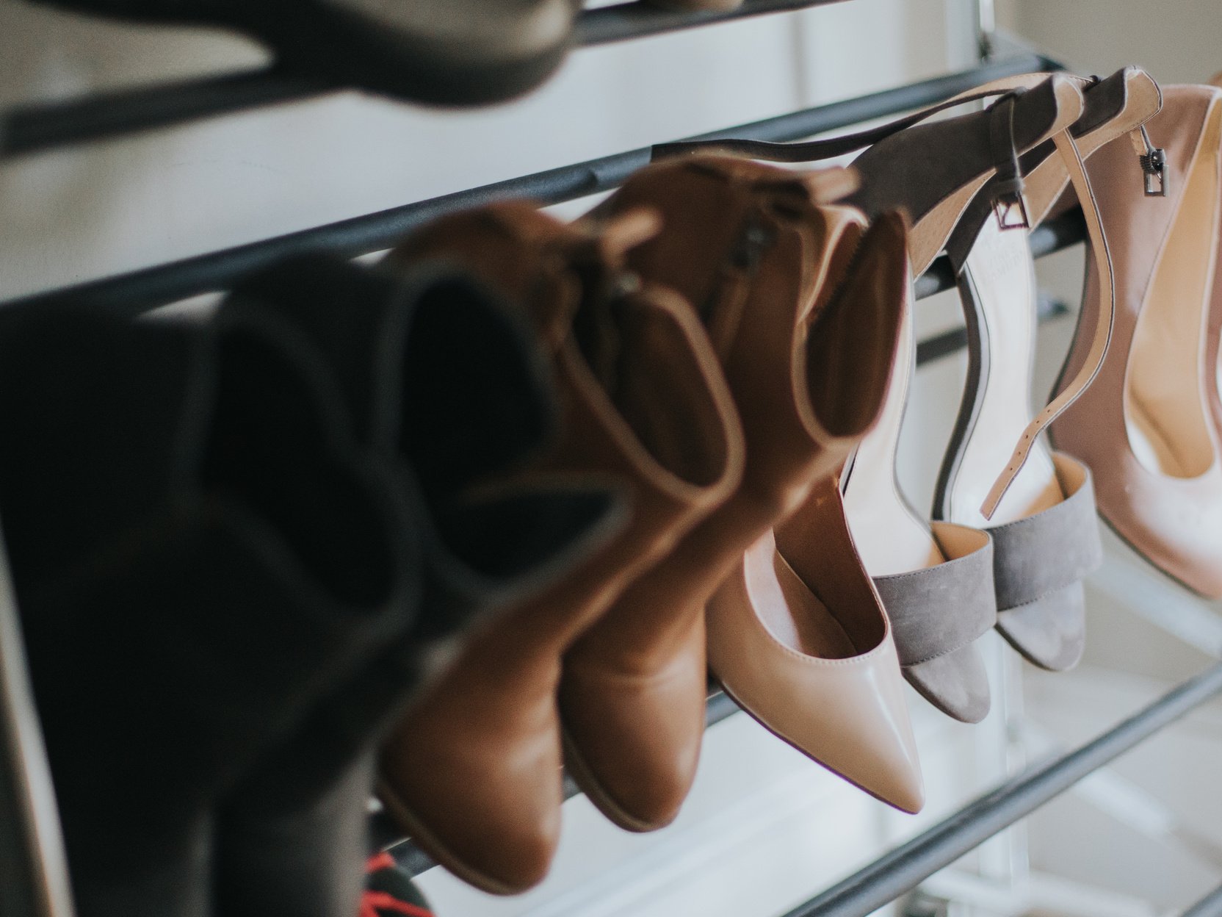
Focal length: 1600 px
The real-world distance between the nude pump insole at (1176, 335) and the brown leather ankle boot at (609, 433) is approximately 43.4 cm.
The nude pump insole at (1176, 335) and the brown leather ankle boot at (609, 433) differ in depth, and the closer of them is the brown leather ankle boot.
